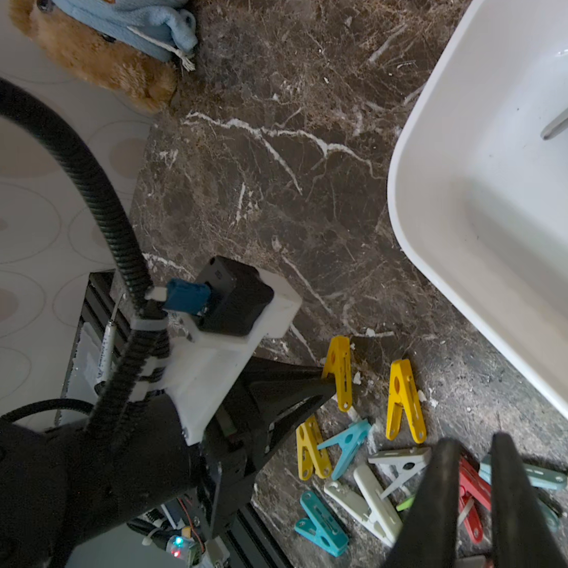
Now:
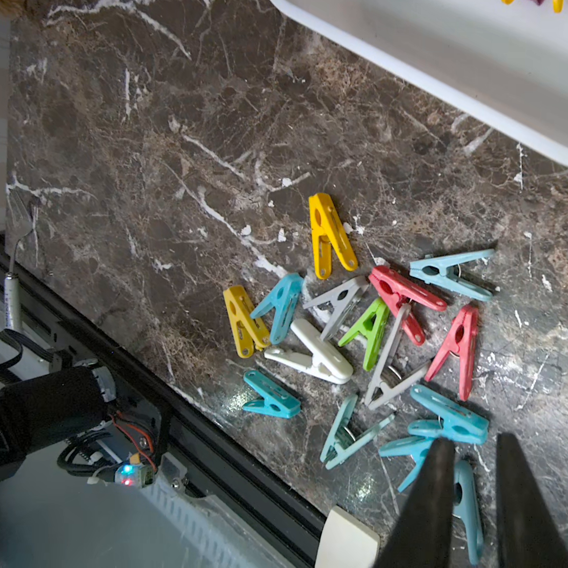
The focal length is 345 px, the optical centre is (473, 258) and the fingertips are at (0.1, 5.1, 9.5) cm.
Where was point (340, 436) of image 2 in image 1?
out of view
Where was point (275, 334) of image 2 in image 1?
[337, 472]
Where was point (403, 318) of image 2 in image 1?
[466, 517]
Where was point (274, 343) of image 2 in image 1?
[334, 478]
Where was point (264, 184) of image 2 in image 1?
[349, 326]
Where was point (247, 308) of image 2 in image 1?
[315, 435]
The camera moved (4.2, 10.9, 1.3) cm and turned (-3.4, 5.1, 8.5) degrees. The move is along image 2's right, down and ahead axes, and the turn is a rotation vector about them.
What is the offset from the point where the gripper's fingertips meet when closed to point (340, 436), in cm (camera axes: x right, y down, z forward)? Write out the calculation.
Match in image 1: out of view, so can't triangulate
Depth by eye ≈ 25.7 cm
Right of the camera ≈ -9.9 cm
Down from the camera ≈ 12.4 cm
Offset = (right, down, depth) - fingertips = (-9.9, 12.4, 25.7) - (0.1, 5.1, 9.5) = (-10.0, 7.3, 16.2) cm
Is that point where the fingertips would close? no
